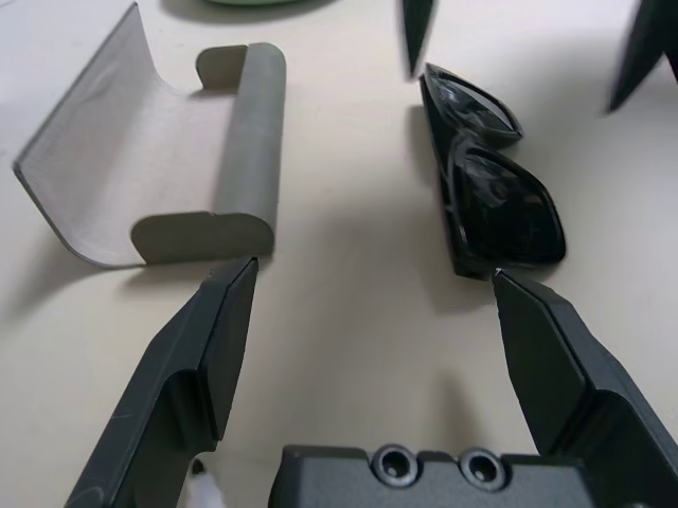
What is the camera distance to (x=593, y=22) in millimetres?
315

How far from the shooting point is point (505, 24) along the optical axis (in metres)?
0.32

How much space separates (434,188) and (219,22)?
274mm

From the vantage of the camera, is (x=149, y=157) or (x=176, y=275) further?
(x=149, y=157)

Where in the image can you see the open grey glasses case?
(170,159)

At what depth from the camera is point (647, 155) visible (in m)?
0.21

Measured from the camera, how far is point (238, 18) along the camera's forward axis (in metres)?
0.36

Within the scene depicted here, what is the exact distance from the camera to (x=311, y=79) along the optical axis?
0.28 meters

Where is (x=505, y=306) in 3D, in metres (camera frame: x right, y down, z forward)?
(0.047, 0.014, 0.118)

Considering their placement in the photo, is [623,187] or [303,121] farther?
[303,121]

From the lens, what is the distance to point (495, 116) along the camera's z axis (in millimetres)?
224

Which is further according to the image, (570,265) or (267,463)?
(570,265)

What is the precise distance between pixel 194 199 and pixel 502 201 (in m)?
0.15

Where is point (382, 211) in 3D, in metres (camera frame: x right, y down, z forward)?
(0.021, -0.022, 0.200)

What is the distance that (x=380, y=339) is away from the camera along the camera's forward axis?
0.510ft

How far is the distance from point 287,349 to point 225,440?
3.7 cm

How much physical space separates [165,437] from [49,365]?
11.4cm

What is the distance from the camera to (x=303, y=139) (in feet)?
0.79
